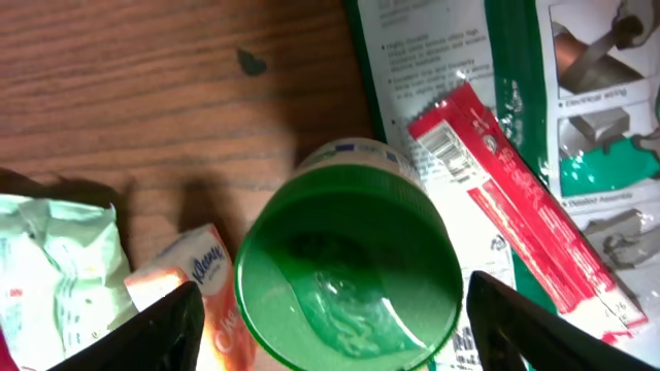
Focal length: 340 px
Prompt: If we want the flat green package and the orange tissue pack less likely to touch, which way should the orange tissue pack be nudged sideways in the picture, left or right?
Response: left

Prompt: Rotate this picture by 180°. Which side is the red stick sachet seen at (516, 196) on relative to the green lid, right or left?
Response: left

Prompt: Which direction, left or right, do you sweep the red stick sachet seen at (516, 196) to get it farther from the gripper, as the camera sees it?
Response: right

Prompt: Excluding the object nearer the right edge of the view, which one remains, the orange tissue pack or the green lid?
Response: the orange tissue pack

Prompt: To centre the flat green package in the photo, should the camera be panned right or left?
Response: right

